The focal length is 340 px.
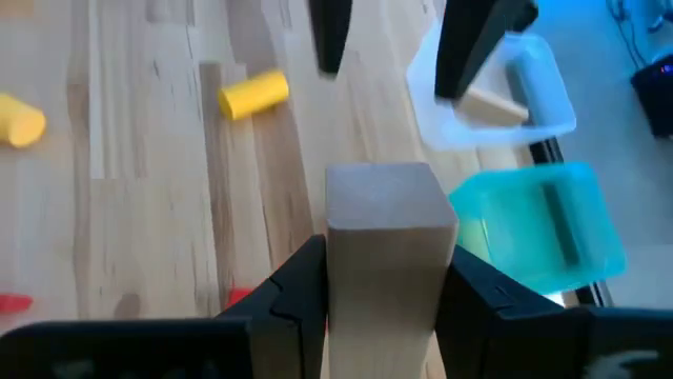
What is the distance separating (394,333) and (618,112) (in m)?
2.75

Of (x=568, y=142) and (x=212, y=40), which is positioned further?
(x=568, y=142)

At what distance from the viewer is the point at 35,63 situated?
0.28 metres

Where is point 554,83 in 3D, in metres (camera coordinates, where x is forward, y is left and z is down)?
(0.445, -0.277, -0.141)

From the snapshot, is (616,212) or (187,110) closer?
(187,110)

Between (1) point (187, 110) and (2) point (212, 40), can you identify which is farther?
(2) point (212, 40)

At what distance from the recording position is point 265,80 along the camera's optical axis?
0.32m

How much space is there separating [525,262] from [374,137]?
23.3cm

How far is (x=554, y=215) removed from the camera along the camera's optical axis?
437mm

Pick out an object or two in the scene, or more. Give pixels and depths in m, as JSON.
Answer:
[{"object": "plain tan block", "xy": [388, 241], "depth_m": 0.075}]

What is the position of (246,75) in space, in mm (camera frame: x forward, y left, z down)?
(341, 97, -116)

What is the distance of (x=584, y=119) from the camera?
1996mm

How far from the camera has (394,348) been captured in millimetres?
95

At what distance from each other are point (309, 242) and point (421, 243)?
3.5cm

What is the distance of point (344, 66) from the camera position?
1.275 ft

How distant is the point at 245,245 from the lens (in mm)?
296

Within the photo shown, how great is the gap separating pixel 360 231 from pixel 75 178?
0.936 ft

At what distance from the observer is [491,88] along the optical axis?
460 millimetres
